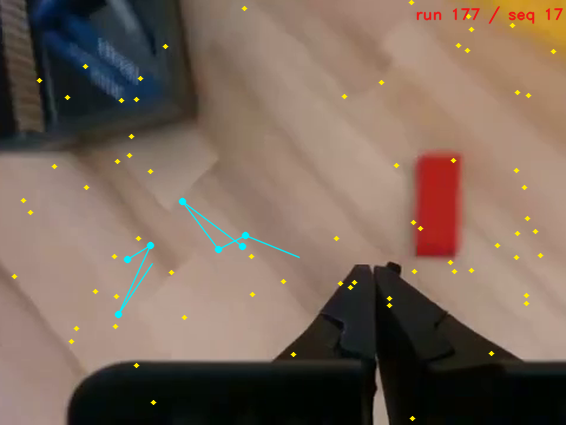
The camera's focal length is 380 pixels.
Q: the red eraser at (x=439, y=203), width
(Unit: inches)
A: 0.8
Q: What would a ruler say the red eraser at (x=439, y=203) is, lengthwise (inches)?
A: 1.9
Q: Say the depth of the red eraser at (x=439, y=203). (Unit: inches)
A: 6.9
